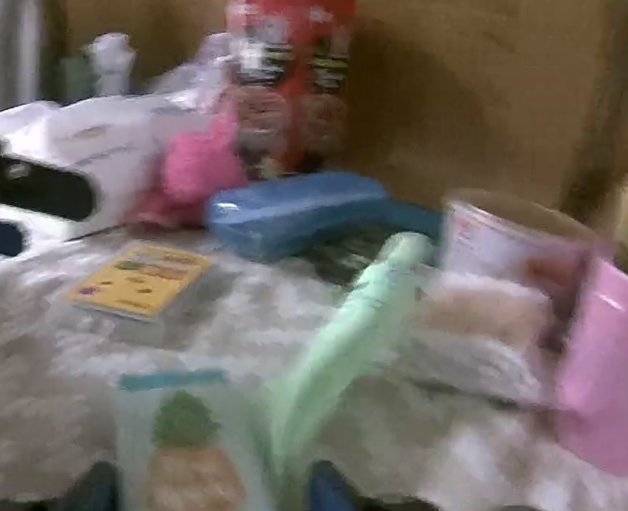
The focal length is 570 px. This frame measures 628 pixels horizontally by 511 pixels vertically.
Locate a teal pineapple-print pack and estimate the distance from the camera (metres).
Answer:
[202, 499], 0.113 metres

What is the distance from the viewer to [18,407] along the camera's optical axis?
0.571 feet

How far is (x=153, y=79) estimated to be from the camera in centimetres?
63.0

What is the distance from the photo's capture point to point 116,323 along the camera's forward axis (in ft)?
0.768

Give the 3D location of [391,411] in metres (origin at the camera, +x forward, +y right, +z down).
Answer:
(0.204, 0.030, 0.056)

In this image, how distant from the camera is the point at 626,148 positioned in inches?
18.27

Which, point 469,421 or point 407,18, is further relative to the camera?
point 407,18

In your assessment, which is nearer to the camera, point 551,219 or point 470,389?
point 470,389

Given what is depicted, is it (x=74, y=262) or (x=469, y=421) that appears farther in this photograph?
(x=74, y=262)

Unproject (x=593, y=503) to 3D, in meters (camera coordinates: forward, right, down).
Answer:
(0.166, 0.100, 0.079)

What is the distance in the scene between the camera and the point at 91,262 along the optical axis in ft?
0.952

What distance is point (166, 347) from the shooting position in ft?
0.729

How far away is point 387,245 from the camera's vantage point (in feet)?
1.131

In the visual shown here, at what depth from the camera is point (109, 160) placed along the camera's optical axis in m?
0.333

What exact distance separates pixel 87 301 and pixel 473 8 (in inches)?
17.96

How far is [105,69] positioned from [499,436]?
0.563 meters

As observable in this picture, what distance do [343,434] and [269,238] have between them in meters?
0.159

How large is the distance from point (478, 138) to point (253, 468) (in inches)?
19.20
